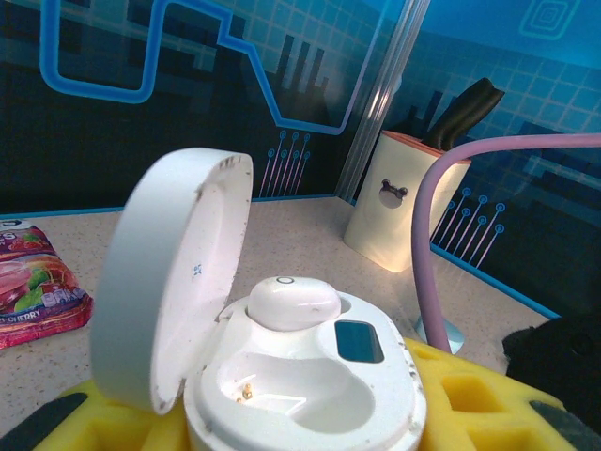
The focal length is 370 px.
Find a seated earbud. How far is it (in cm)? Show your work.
Pixel: (285, 304)
Opposite edges: (248, 304), (340, 304)
Span in pixels = 340 − 248 = 92 px
Real span ≈ 2.0 cm
Depth = focal length × real span / span in pixels = 370 × 2.0 / 92 = 8.0 cm
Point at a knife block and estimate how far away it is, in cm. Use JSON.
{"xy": [378, 230], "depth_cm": 60.0}
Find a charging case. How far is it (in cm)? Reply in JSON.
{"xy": [332, 384], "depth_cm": 5.9}
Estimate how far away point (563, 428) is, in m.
0.054
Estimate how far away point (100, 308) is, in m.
0.045
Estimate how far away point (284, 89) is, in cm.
66.9
